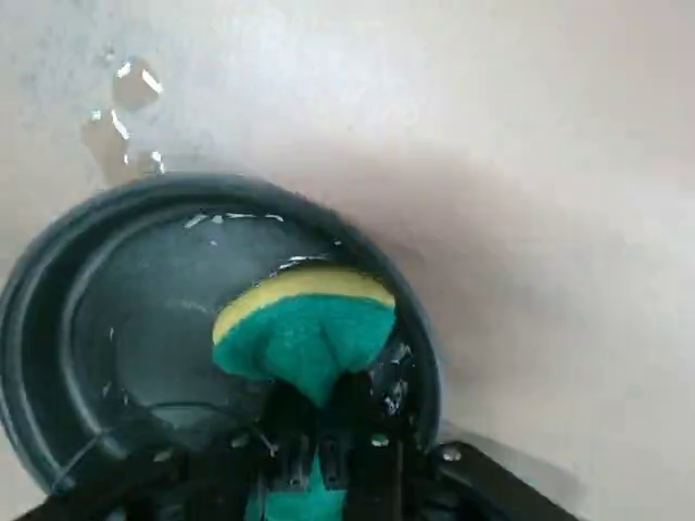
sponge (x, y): (305, 331)
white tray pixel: Not in the image
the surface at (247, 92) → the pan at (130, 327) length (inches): 4.2
